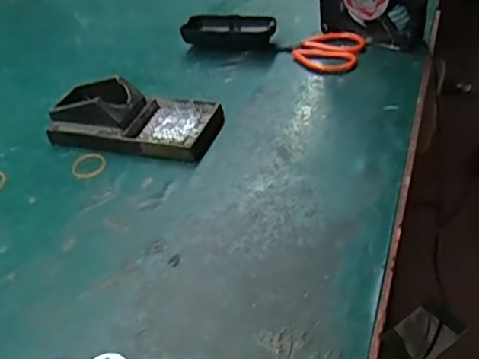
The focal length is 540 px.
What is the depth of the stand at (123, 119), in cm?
53.7
